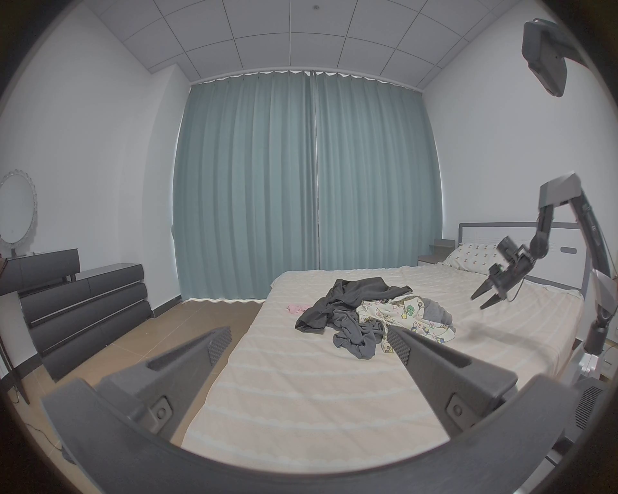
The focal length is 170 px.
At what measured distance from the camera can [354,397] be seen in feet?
0.913

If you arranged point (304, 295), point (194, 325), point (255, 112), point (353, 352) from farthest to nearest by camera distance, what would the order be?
point (255, 112) → point (194, 325) → point (304, 295) → point (353, 352)

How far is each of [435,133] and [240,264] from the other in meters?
3.027

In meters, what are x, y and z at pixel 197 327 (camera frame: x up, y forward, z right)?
(-0.716, 1.219, -0.977)

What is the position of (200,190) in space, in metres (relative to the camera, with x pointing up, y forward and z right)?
(0.634, 1.622, -1.209)

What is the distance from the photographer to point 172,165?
148.9 centimetres

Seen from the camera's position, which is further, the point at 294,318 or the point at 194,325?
the point at 194,325

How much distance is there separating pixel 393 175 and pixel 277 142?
138.2 centimetres

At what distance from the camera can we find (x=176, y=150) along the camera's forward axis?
150.8 centimetres

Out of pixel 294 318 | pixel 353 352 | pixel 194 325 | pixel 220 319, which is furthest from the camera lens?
pixel 220 319

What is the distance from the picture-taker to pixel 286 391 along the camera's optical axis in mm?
306

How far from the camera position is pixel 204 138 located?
155.1cm

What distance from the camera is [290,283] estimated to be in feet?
3.818

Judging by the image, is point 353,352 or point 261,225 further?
point 261,225

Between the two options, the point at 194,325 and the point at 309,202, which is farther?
the point at 309,202

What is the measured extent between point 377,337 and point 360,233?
143.7 centimetres

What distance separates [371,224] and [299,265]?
0.923 meters

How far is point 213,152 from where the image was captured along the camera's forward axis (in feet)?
5.200

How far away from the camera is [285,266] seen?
5.834 ft

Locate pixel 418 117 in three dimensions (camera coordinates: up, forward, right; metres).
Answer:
(1.777, 1.654, 1.517)

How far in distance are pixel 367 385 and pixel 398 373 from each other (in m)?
0.095

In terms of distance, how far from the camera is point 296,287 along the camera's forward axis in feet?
3.508

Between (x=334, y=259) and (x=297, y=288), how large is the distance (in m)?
0.831
